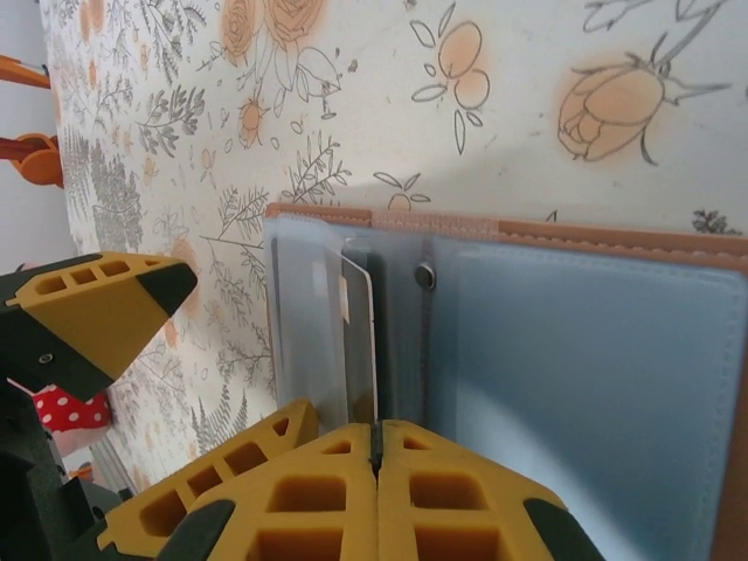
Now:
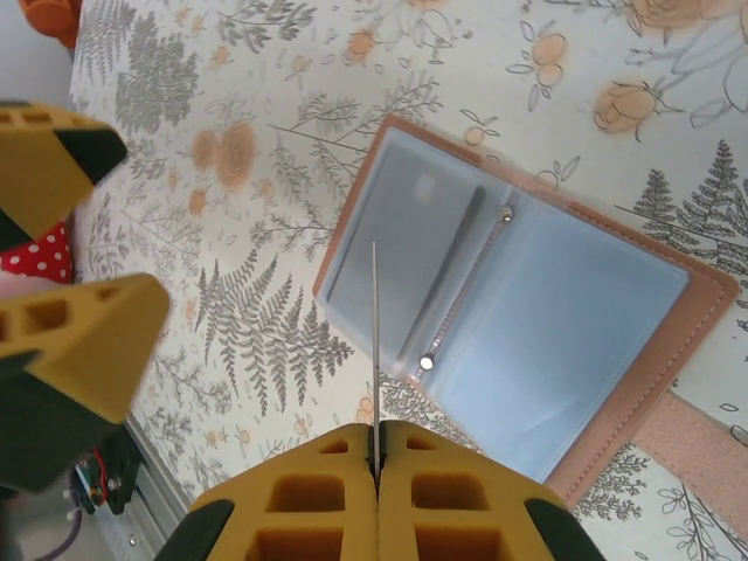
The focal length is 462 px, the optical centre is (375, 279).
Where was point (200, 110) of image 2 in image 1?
[149, 231]
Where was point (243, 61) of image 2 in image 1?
[165, 169]
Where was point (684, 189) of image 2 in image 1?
out of view
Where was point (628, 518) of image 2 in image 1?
out of view
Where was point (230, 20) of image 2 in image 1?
[147, 127]
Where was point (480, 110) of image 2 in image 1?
[396, 168]
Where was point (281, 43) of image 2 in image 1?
[187, 140]
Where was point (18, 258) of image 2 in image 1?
[49, 416]
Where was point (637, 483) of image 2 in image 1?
out of view
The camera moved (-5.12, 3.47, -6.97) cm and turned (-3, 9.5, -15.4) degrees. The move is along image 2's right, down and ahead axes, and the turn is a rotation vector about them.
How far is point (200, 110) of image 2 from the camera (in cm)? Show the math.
Match in image 1: (149, 231)
Lens distortion: small
Without the rotation = (149, 231) rotated by (3, -9.5, 15.4) degrees = (70, 124)
Parallax in x = 70 - 200 = -130 px
Pixels from centre = 70 - 375 = -305 px
Depth = (focal length · move right - pixels from centre · move ahead) / parallax = (462 · (-5.12) - (-305) · (-6.97)) / (-130) = (-2365.44 - 2125.85) / (-130) = -4491.29 / (-130) = 34.5 cm
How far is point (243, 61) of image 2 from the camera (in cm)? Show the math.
Match in image 1: (165, 169)
Lens distortion: small
Without the rotation = (165, 169) rotated by (3, -9.5, 15.4) degrees = (106, 63)
Parallax in x = 106 - 243 = -137 px
Pixels from centre = 106 - 375 = -269 px
Depth = (focal length · move right - pixels from centre · move ahead) / parallax = (462 · (-5.12) - (-269) · (-6.97)) / (-137) = (-2365.44 - 1874.93) / (-137) = -4240.37 / (-137) = 31.0 cm
